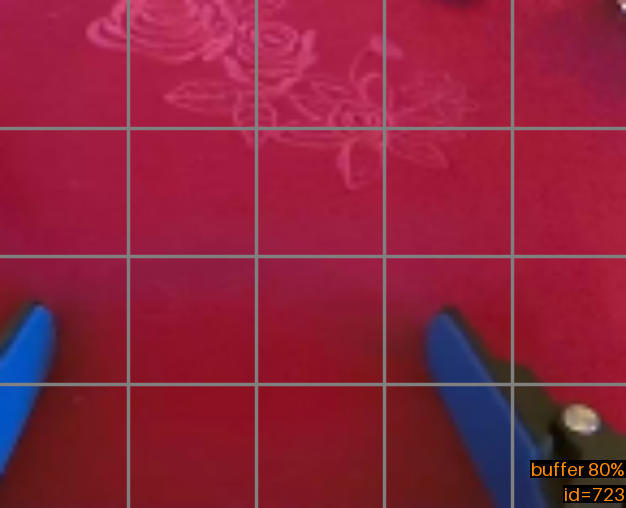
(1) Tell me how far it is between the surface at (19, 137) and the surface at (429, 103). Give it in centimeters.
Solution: 13.4 cm
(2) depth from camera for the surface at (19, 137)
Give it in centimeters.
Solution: 11.7 cm
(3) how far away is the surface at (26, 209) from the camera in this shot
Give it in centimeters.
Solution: 11.1 cm
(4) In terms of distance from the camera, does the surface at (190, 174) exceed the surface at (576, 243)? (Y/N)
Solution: N
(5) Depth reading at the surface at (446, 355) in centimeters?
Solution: 11.3 cm
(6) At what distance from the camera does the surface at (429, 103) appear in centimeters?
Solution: 17.4 cm
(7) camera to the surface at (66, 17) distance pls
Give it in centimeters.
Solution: 13.9 cm
